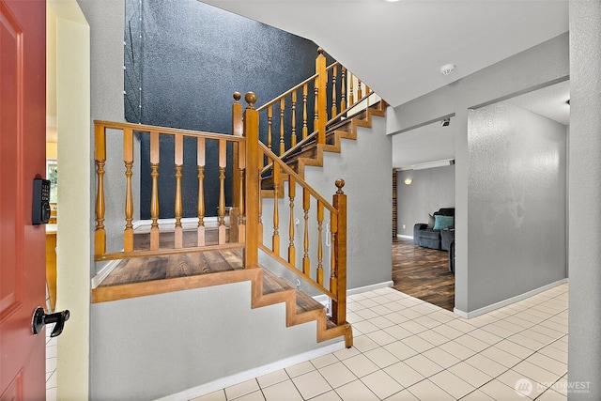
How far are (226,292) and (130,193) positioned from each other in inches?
35.3

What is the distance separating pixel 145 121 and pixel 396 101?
131 inches

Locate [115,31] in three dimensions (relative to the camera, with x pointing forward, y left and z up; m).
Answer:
(1.71, 1.22, 1.11)

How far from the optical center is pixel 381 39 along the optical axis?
2.27 m

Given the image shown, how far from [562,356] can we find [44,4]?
3.90 m

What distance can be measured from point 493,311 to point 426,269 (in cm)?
185

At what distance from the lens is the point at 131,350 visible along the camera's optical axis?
1.58 m

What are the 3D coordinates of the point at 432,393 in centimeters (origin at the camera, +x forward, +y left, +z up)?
(175, -89, -131)

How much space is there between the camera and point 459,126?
2.92m

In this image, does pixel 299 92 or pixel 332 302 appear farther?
pixel 299 92

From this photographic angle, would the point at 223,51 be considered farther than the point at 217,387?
Yes

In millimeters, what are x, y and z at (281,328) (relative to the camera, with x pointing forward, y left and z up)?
(2016, 149, -990)

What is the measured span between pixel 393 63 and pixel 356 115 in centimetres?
128

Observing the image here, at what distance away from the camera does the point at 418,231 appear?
742cm

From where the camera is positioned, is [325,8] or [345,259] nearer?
[325,8]

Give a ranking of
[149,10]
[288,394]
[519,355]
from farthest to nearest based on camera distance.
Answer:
[149,10]
[519,355]
[288,394]

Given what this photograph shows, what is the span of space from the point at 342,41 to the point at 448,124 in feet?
8.01

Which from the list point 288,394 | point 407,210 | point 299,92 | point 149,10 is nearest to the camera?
point 288,394

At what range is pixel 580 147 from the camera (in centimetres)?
110

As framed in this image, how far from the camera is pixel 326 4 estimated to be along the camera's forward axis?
6.19 ft

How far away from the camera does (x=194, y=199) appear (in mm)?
3855

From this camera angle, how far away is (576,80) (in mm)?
1118

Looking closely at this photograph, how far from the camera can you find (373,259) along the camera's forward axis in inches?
146
